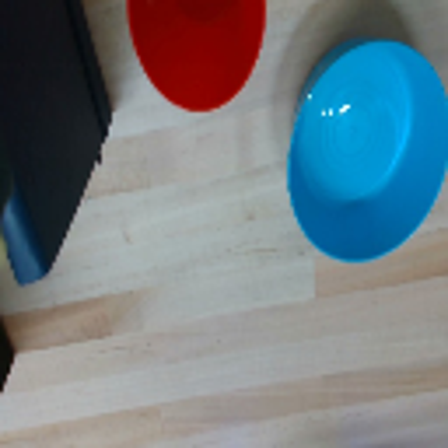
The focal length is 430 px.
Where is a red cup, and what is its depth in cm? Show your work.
Location: (197, 54)
Edges: (141, 56), (257, 56)
Size in pixels = 257 - 141 = 116 px
Physical size ≈ 6.3 cm
Distance from the camera = focal length · physical size / size in pixels = 430 · 6.3 / 116 = 23.4 cm
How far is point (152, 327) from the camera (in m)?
0.400
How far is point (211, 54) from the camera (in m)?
0.255
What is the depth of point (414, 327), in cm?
40.5
